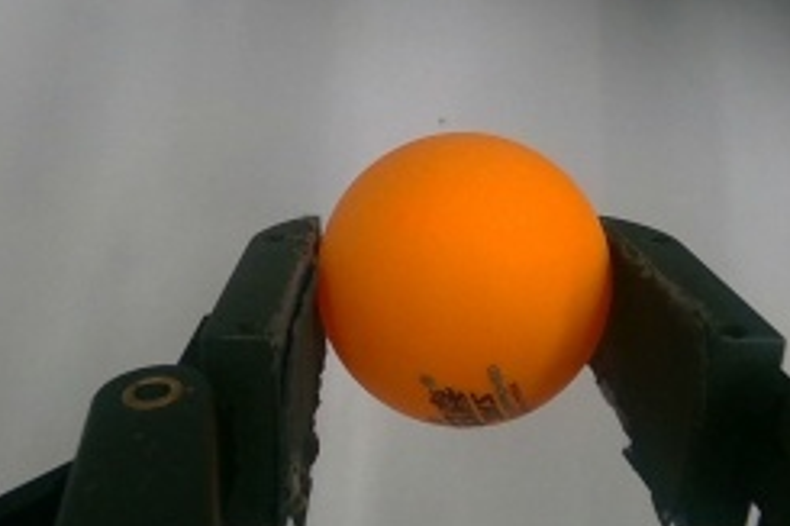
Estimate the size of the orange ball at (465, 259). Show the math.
Real size: about 3.2 cm
Edge pixels: (465, 133), (465, 424)
Apparent size = 424 - 133 = 291 px
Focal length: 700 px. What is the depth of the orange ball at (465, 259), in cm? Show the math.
Depth = focal length * real size / apparent size = 700 * 3.2 / 291 = 7.7 cm
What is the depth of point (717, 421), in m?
0.07
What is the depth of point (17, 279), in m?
0.17
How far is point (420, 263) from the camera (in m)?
0.07
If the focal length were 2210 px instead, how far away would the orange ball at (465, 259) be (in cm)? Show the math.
Depth = focal length * real size / apparent size = 2210 * 3.2 / 291 = 24.3 cm
